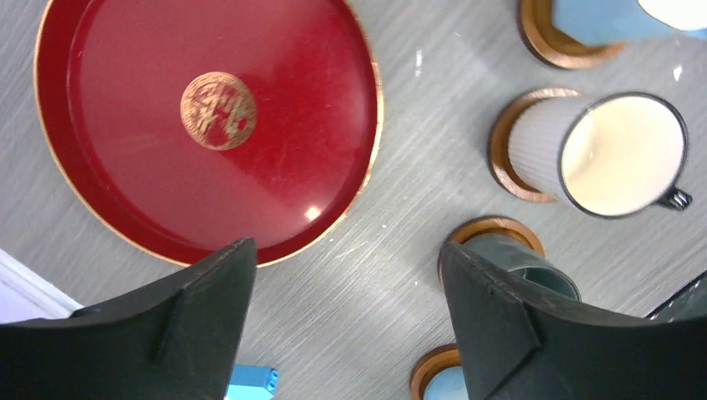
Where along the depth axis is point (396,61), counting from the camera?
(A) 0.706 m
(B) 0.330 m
B

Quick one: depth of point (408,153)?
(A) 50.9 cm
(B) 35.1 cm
B

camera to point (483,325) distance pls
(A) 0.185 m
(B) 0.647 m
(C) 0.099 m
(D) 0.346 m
C

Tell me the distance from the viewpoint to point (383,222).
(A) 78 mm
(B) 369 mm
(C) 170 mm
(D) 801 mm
B

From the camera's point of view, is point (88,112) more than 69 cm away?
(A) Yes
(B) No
B

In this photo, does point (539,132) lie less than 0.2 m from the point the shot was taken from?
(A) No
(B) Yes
A

